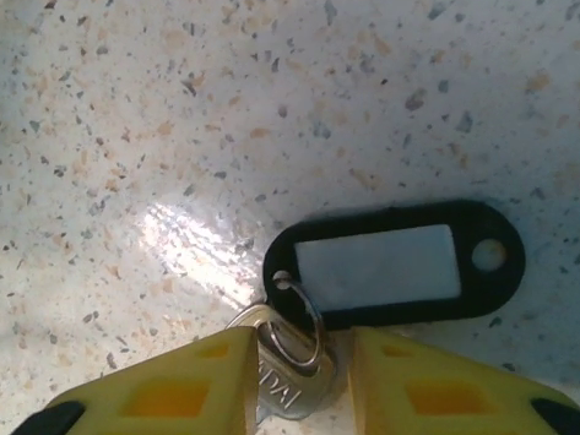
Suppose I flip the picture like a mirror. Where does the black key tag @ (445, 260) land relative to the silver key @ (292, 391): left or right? left
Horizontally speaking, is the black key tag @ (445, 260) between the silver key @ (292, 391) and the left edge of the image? no
